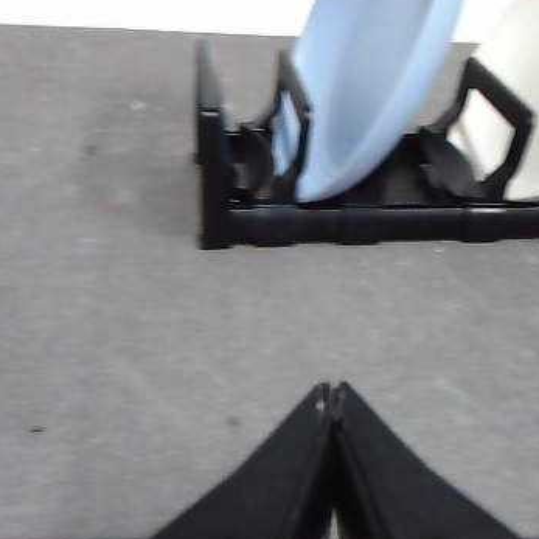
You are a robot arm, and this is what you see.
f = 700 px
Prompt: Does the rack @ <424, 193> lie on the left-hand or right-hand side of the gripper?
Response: Right.

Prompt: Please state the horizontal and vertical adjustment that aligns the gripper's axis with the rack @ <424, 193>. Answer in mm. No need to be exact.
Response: 59 millimetres to the right, then 42 millimetres down.

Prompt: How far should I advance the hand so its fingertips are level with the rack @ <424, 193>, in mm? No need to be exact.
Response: About 317 millimetres.

